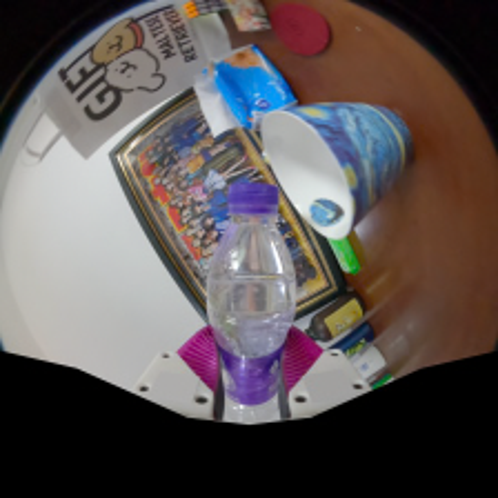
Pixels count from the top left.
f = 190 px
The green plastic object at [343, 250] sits 12.4 inches from the camera.
